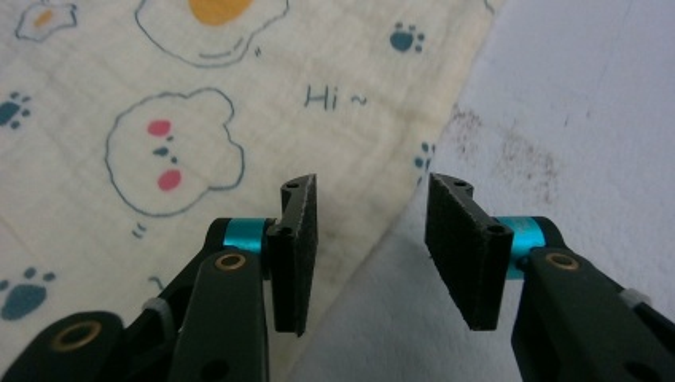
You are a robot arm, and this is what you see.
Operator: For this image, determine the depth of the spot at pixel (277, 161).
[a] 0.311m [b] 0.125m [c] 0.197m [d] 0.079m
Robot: b
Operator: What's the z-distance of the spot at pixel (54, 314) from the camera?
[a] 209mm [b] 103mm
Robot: b
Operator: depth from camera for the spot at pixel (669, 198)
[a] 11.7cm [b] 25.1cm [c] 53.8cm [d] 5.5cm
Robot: a
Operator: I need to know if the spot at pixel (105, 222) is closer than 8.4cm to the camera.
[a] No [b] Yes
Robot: a
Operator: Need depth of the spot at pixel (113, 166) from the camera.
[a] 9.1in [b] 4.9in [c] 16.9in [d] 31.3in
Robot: b
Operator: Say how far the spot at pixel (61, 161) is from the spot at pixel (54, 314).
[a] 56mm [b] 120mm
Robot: a
